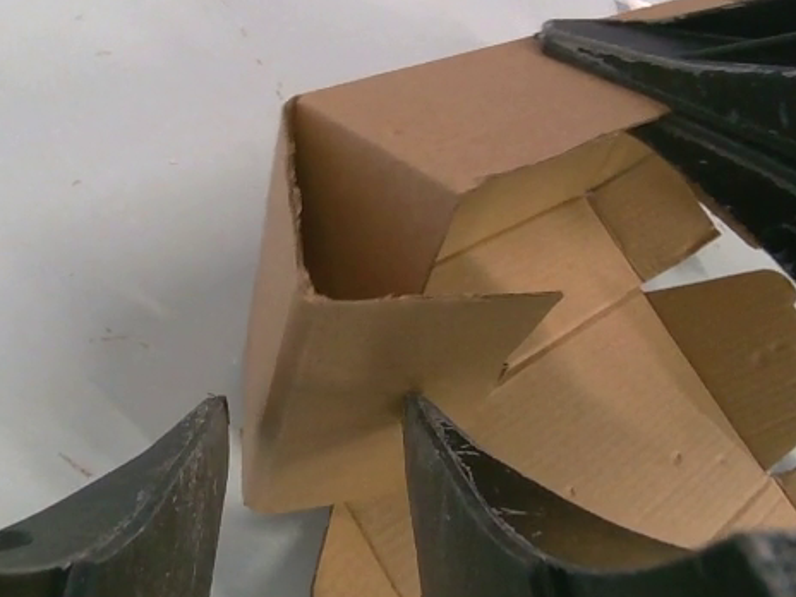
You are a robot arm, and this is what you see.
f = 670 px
Input: L/R offset to the box @ x=474, y=222 from the tips? No need to be exact. Write numbers in words.
Output: right by six centimetres
Input: Tell me the along-axis distance from the gripper's tips to the box @ x=474, y=222. No need to be exact. Write numbers in words.
Output: eleven centimetres
